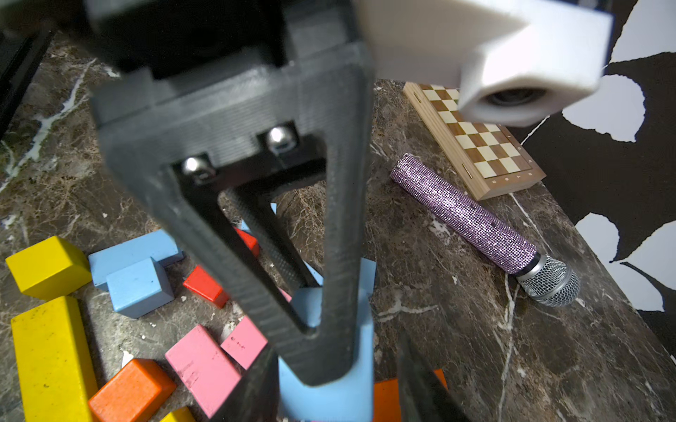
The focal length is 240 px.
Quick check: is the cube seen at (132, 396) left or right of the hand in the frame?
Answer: Left.
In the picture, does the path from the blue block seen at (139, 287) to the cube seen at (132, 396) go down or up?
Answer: Down.
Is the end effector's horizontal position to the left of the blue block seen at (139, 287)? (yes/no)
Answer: No.
